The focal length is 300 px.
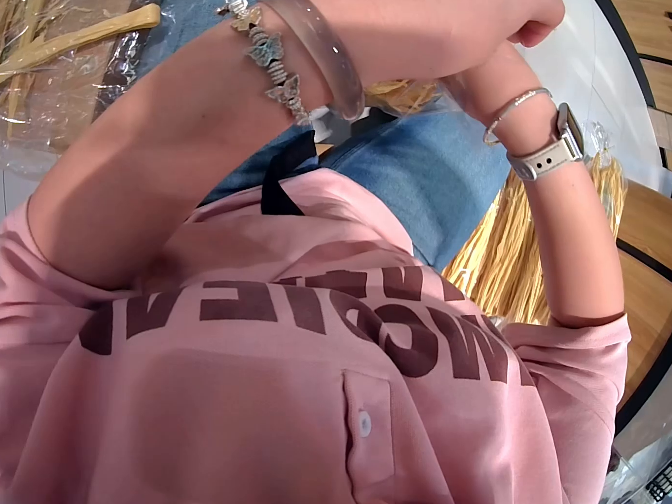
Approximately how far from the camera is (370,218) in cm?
33.1

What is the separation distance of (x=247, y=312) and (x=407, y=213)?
0.940 ft

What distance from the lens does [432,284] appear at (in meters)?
0.21

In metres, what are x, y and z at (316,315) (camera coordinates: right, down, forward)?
(-0.008, 0.027, 0.126)

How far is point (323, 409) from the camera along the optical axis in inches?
3.72

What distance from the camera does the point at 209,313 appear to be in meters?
0.11

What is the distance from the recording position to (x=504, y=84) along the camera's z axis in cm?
13.1

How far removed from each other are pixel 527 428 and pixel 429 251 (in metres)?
0.27

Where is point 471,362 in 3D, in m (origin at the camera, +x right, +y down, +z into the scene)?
(0.073, 0.059, 0.142)

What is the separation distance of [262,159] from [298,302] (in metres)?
0.19

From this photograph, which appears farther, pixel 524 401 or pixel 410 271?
pixel 410 271

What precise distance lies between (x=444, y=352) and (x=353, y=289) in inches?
2.85

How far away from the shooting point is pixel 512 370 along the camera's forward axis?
0.15m

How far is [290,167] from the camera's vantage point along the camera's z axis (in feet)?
0.96

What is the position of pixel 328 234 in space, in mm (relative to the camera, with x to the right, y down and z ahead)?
(-5, -13, 219)

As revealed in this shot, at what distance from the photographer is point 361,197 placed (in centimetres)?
32.5

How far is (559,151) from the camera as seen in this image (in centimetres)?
12.7

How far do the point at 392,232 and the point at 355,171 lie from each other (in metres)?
0.09

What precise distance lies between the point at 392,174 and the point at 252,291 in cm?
28.0
